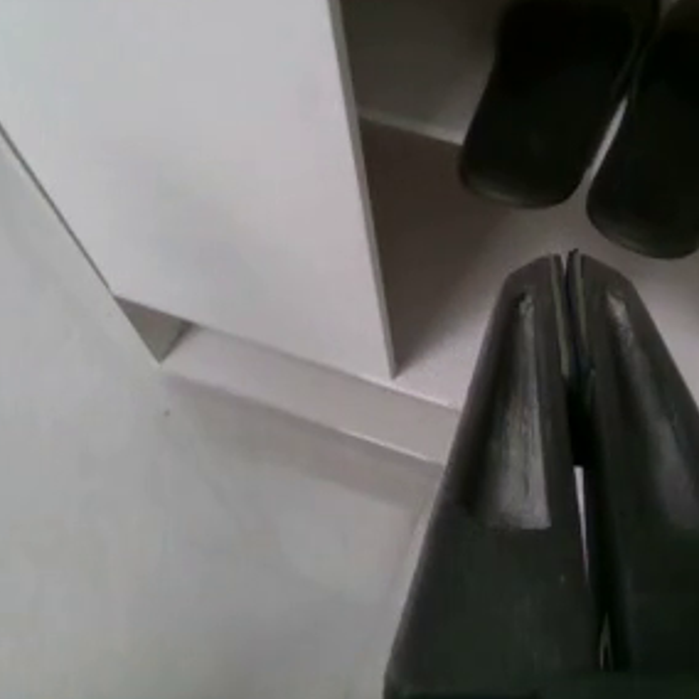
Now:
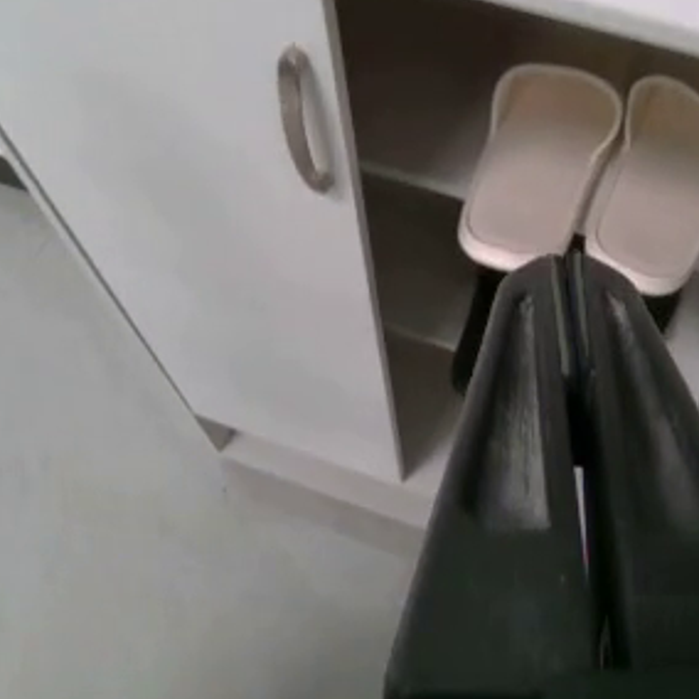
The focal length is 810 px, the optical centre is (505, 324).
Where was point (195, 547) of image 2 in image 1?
[124, 481]
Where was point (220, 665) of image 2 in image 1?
[149, 630]
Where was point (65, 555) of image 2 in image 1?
out of view
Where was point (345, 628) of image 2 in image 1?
[316, 581]
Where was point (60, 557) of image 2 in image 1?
out of view
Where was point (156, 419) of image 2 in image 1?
[83, 329]
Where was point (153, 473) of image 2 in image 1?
[76, 393]
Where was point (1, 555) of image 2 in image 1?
out of view
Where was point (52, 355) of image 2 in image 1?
out of view
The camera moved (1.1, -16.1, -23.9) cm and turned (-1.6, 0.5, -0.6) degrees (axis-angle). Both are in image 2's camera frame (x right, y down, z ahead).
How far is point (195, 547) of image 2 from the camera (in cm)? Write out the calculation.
In image 1: (124, 481)
Lens distortion: small
Corrected for the turn = (124, 481) rotated by (1.6, -0.5, 0.6) degrees = (116, 454)
Parallax in y = 454 - 547 = -93 px
Pixels from centre = 454 - 324 = 130 px
Depth = (focal length · move down - pixels from centre · move ahead) / parallax = (810 · (-16.1) - 130 · (-23.9)) / (-93) = (-13041 - (-3107)) / (-93) = -9934 / (-93) = 106.8 cm
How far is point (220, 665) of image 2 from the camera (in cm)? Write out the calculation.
In image 1: (149, 630)
Lens distortion: small
Corrected for the turn = (149, 630) rotated by (1.6, -0.5, 0.6) degrees = (141, 602)
Parallax in x = 141 - 220 = -79 px
Pixels from centre = 141 - 505 = -364 px
Depth = (focal length · move right - pixels from centre · move ahead) / parallax = (810 · 1.1 - (-364) · (-23.9)) / (-79) = (891 - 8699.6) / (-79) = -7808.6 / (-79) = 98.8 cm
